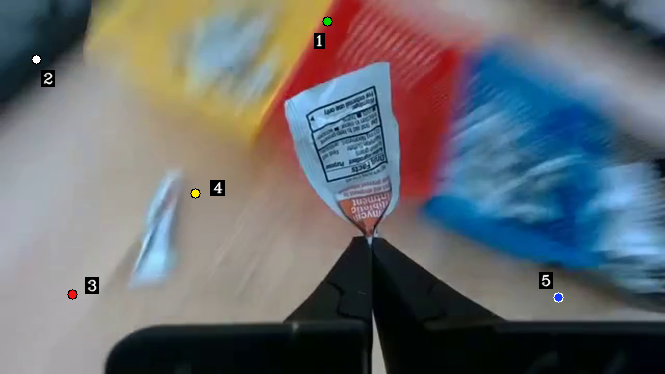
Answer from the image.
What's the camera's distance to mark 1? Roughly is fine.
23 cm.
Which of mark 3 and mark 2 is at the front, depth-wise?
Mark 3.
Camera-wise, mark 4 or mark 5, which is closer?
Mark 4.
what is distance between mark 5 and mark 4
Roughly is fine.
28 cm.
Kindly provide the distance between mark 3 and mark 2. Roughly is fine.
15 cm.
